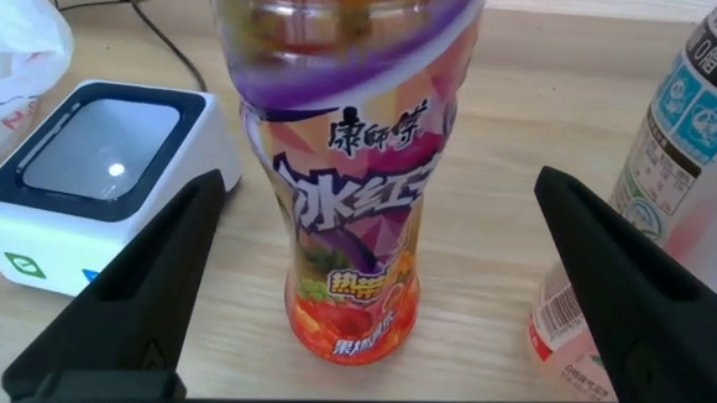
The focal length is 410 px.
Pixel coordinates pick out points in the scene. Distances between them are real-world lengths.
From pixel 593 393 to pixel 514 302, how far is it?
0.06 meters

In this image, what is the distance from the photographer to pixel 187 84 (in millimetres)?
361

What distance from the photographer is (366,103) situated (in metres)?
0.08

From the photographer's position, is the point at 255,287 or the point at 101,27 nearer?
the point at 255,287

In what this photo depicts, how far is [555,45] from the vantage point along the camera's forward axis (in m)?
0.38

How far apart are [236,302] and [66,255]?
0.08 meters

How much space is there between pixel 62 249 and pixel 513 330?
8.61 inches

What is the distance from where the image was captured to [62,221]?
0.18 m

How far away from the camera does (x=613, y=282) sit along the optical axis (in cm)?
8.6

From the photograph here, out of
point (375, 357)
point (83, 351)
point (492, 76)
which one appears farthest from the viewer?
point (492, 76)

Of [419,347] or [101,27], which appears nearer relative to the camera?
[419,347]

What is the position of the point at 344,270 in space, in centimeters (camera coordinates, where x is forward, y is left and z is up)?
(13.6, 0.5, -2.3)

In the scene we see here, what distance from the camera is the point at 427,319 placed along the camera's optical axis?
0.21m

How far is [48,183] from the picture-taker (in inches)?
7.67

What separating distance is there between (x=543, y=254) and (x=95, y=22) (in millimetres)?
519

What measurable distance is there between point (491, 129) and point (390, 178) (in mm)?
234

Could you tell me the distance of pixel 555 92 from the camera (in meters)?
0.34

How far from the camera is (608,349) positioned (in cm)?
8.8

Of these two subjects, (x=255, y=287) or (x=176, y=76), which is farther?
(x=176, y=76)

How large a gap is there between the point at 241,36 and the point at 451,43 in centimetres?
4.2

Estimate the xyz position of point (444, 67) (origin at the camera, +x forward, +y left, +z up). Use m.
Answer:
(0.083, -0.018, 0.028)

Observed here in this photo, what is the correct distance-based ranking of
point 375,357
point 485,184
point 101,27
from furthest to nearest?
point 101,27 → point 485,184 → point 375,357

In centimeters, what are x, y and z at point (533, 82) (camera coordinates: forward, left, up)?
(34.4, -14.9, 10.2)
